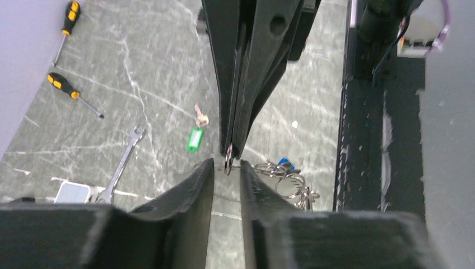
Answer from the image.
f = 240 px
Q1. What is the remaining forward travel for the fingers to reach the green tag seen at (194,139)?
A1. roughly 199 millimetres

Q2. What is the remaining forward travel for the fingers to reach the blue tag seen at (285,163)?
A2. roughly 140 millimetres

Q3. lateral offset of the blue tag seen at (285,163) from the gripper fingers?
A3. right by 86 millimetres

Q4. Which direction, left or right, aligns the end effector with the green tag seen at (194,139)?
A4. left

